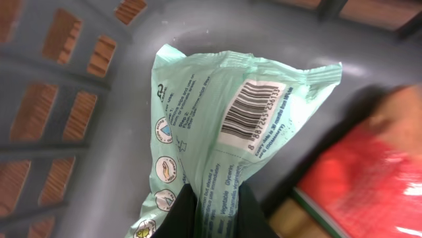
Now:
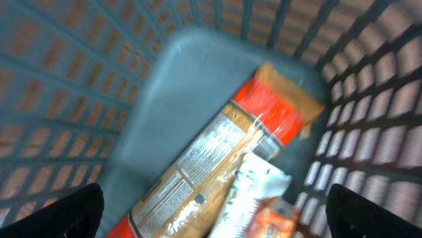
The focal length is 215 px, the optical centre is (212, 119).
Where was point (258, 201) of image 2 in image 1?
out of view
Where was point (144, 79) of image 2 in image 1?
[85, 137]
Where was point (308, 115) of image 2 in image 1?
out of view
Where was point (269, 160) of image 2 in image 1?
out of view
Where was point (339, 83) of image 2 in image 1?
out of view
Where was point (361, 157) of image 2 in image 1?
out of view
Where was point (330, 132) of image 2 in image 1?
out of view
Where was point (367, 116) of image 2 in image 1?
out of view
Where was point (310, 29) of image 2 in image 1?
out of view
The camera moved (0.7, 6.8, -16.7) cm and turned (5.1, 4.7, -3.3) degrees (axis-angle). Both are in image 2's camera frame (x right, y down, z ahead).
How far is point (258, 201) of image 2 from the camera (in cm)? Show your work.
Match in image 1: out of view, so can't triangulate
Depth ≈ 22.4 cm
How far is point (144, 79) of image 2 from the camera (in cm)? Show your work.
Match in image 1: (85, 137)
Lens distortion: small
Without the rotation = (85, 137) rotated by (-5.1, -4.7, 3.3) degrees = (57, 150)
Disparity in x = 57 − 144 = -87 px
Pixels from centre = 57 − 212 = -155 px
Depth = (focal length × move right − pixels from centre × move ahead) / disparity = (215 × 0.7 − (-155) × (-16.7)) / (-87) = (150.5 − 2588.5) / (-87) = -2438 / (-87) = 28.0 cm
